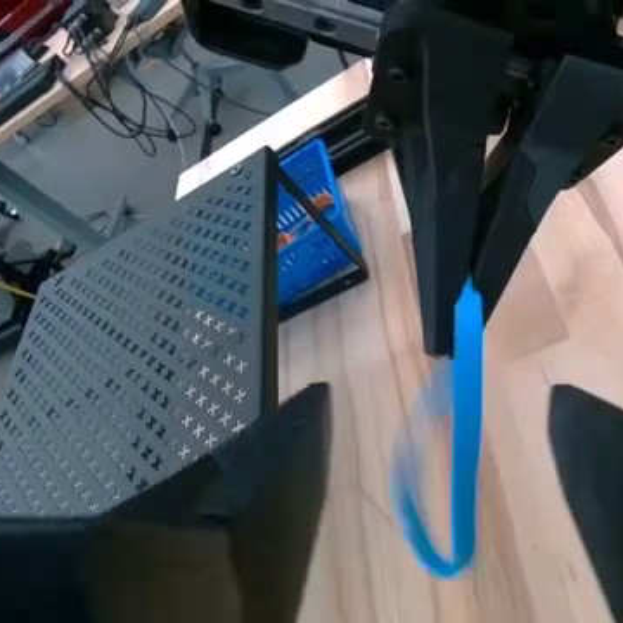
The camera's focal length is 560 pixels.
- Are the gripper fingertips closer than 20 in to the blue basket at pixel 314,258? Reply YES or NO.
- YES
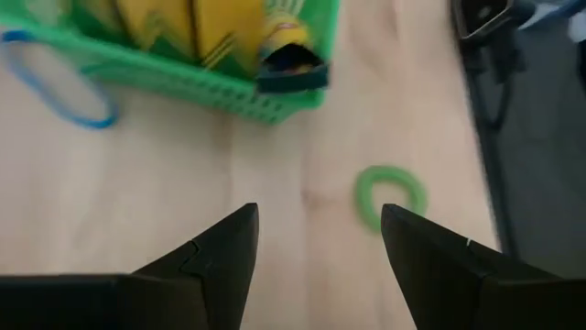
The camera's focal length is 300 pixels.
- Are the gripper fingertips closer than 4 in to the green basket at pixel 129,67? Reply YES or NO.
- NO
